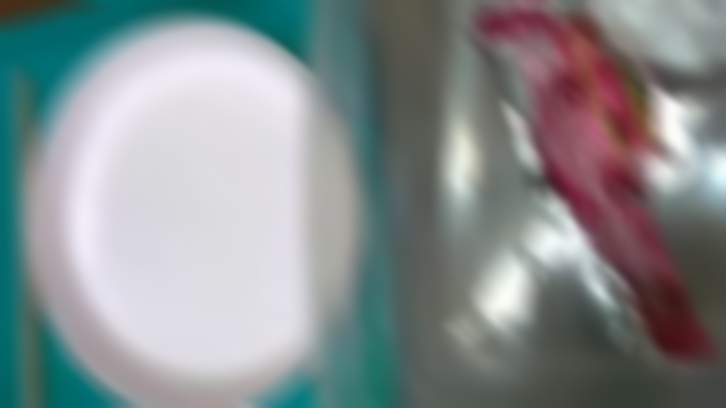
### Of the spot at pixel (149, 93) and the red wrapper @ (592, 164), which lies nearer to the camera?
the red wrapper @ (592, 164)

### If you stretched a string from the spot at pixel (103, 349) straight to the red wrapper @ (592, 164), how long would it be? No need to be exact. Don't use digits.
twenty-five centimetres

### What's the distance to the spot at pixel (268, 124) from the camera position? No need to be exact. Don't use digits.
twenty-nine centimetres

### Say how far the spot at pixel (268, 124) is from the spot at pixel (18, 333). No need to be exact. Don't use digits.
twenty centimetres

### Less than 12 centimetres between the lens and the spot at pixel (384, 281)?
no

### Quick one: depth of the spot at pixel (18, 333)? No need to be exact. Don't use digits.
thirty-six centimetres

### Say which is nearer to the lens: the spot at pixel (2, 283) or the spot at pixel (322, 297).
the spot at pixel (322, 297)

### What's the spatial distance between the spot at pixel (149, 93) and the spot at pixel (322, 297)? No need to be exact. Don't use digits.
thirteen centimetres

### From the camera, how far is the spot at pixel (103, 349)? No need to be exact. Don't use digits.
thirty-two centimetres

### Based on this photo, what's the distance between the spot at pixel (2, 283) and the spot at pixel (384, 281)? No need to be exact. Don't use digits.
twenty-four centimetres

